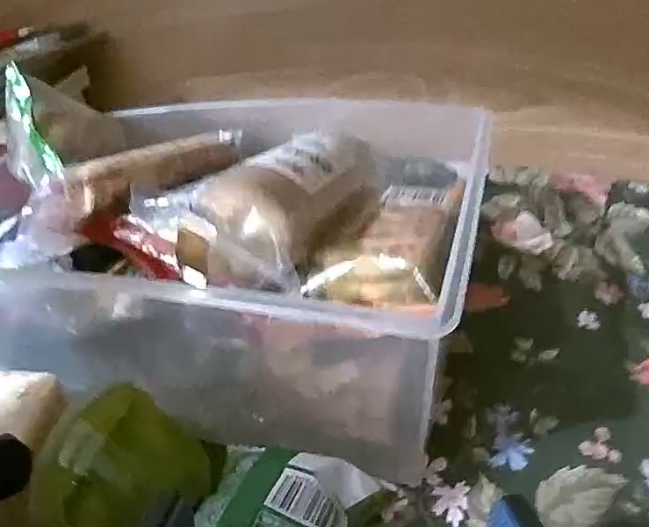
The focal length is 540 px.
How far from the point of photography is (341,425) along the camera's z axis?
0.498 ft

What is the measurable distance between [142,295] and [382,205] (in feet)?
0.303

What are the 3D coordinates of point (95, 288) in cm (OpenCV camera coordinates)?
(-6.5, 0.5, 14.6)

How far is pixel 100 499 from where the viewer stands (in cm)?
12.3

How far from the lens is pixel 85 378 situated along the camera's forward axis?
0.603 feet

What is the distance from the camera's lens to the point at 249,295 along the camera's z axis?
0.133 metres

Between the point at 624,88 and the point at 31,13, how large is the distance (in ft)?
1.399

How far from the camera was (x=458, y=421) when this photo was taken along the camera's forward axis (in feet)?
0.582

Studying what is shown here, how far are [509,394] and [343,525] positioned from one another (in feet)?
0.280

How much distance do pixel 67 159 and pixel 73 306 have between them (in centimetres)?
9.1

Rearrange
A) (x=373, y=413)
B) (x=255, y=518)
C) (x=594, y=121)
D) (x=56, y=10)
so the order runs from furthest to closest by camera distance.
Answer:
(x=56, y=10) → (x=594, y=121) → (x=373, y=413) → (x=255, y=518)

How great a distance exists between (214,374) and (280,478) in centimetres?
3.7

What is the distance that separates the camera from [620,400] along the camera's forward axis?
0.569 ft

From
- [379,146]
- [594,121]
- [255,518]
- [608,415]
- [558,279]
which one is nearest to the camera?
[255,518]

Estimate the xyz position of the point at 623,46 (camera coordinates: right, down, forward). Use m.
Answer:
(0.169, -0.135, 0.265)

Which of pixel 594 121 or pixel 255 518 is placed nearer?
pixel 255 518

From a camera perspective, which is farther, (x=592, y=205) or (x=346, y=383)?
(x=592, y=205)

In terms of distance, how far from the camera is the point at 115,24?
353 millimetres

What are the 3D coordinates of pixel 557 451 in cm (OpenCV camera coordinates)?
(7.8, 6.0, 16.1)

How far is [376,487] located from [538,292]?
126 millimetres

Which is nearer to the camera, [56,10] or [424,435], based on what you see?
[424,435]

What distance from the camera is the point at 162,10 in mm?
340

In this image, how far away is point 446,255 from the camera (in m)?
0.168
